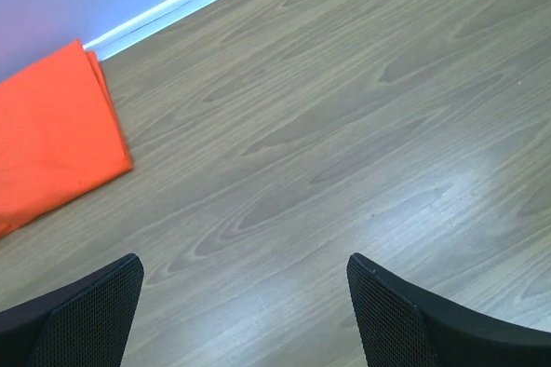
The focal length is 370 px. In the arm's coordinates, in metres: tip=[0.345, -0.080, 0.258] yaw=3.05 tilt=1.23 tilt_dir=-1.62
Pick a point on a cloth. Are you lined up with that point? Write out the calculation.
Cloth: at (41, 142)
Spot straight below the gripper: (283, 310)
Gap right in the picture ≈ -0.294 m
Gap up in the picture ≈ 0.204 m
Picture right, in the arm's axes = (cos(yaw), sin(yaw)) = (cos(3.05), sin(3.05)) = (-0.996, 0.091)
Picture up, in the arm's axes = (-sin(yaw), cos(yaw)) = (-0.091, -0.996)
Move = gap right × picture right + gap up × picture up = -0.294 × (-0.996, 0.091) + 0.204 × (-0.091, -0.996) = (0.274, -0.230) m
Goal = tip + move = (0.345, -0.080) + (0.274, -0.230) = (0.619, -0.310) m
Distance to move = √(0.274² + (-0.230)²) = 0.358 m
Lined up (within 0.02 m)? 0.358 ≥ 0.02, so no
